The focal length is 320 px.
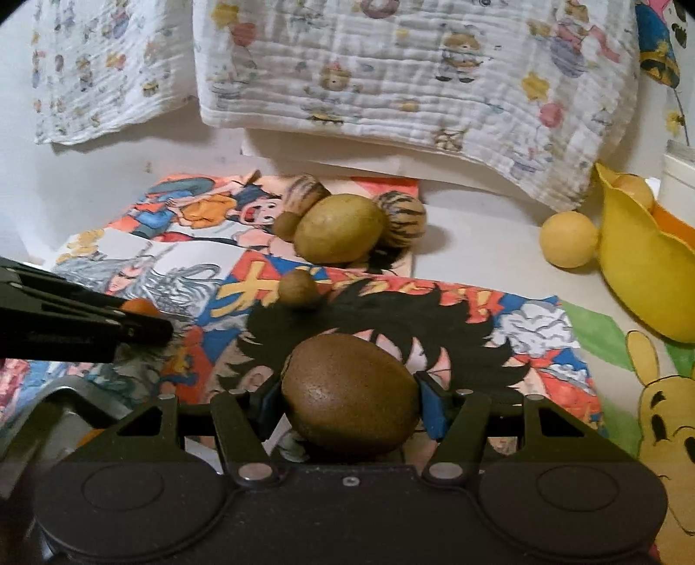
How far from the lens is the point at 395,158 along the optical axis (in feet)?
1.06

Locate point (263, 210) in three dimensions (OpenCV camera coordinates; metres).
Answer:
(-0.097, -0.099, 0.341)

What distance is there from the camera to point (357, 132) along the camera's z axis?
29.7 cm

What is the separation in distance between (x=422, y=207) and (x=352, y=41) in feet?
0.60

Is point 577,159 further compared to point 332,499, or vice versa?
point 577,159

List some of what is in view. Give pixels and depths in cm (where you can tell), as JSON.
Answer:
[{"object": "brown kiwi", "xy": [350, 393], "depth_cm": 11.2}, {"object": "orange", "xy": [139, 305]}]

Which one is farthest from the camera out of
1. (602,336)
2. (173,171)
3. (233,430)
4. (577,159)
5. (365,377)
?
(173,171)

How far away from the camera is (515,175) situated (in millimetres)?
279

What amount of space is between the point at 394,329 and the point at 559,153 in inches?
9.52

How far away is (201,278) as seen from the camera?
241 mm

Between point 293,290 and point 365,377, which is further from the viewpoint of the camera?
point 293,290

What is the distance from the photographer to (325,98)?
282 millimetres

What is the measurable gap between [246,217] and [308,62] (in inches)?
6.96

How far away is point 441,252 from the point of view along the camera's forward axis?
0.942ft

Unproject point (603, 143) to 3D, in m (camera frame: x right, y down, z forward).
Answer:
(0.251, -0.155, 0.222)

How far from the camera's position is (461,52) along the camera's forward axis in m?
0.23

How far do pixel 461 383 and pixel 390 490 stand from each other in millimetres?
138

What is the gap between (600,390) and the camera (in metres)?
0.17
